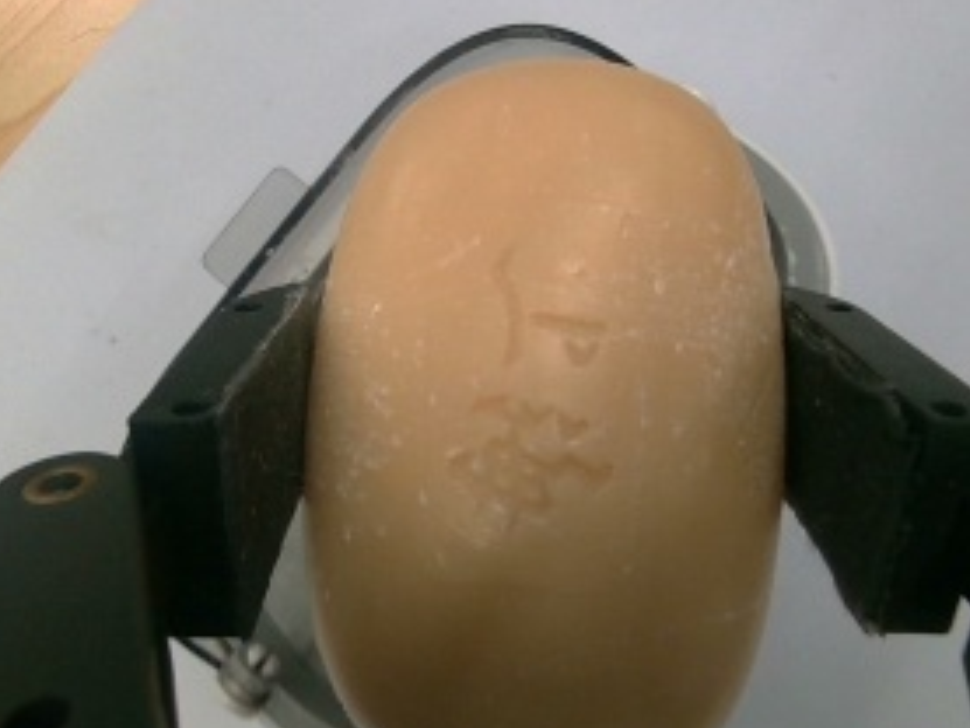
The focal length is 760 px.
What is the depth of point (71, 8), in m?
0.221
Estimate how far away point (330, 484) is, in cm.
8.8
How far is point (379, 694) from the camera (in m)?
0.084
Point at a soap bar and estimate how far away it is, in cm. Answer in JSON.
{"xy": [544, 425], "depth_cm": 7.9}
